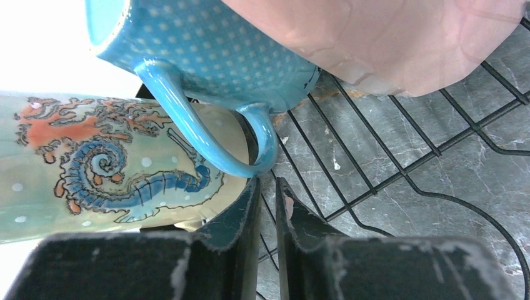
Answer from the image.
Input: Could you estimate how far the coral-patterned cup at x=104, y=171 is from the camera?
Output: 13.0 cm
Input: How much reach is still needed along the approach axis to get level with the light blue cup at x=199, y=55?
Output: 0.8 cm
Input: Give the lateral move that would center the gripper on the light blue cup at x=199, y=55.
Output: 2.3 cm left
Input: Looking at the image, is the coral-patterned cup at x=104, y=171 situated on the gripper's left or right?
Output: left
